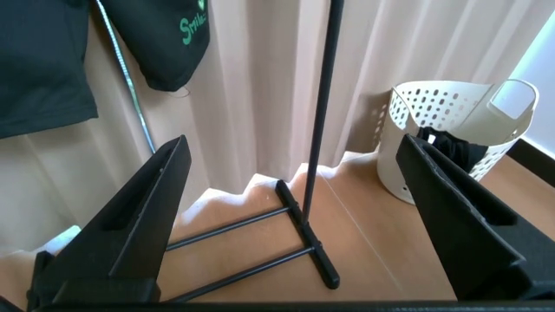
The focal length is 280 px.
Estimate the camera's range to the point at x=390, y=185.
41.7 in

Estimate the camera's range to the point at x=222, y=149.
34.4 in

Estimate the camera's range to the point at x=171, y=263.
34.0 in

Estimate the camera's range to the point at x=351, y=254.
35.4 in

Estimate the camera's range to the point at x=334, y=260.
34.8 in

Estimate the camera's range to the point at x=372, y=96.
39.9 in

